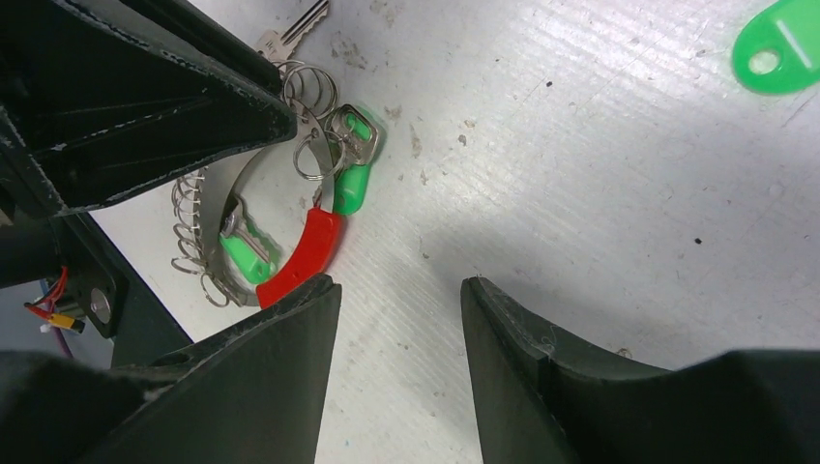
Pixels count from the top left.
If the green-tagged key at (776,53) is struck on the side facing toward the bare silver key at (278,43), which way does it get knocked from the camera's view, left or right? right
Between the claim that the green-tagged key at (776,53) is further left than the bare silver key at (278,43) and the claim that the bare silver key at (278,43) is further left than the green-tagged key at (776,53), which is mistaken, the first claim or the second claim? the first claim
If a flash went off at the camera, which object would its light reach first, the green-tagged key at (776,53) or the bare silver key at (278,43)? the green-tagged key
